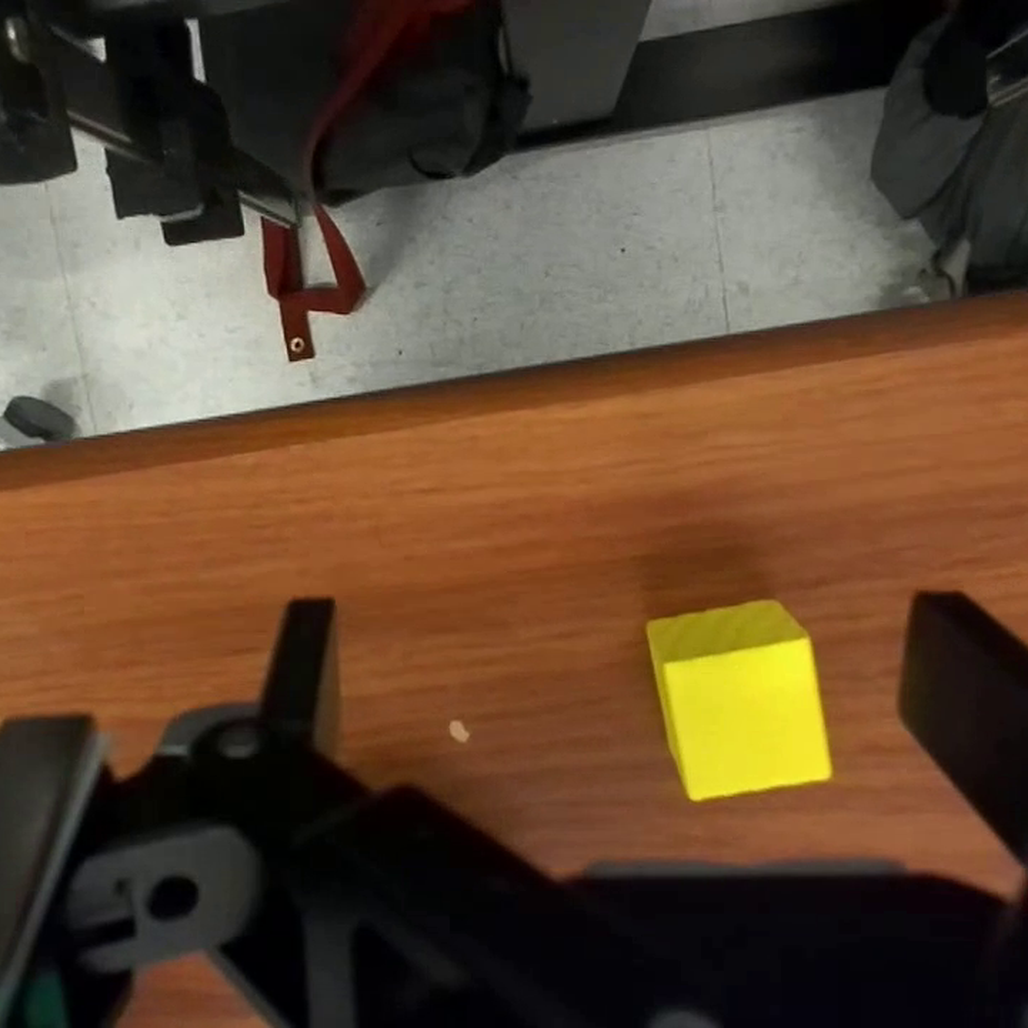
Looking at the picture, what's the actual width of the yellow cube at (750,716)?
About 3.1 cm, judging by the image.
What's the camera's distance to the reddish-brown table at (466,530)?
It's 23.7 cm away.
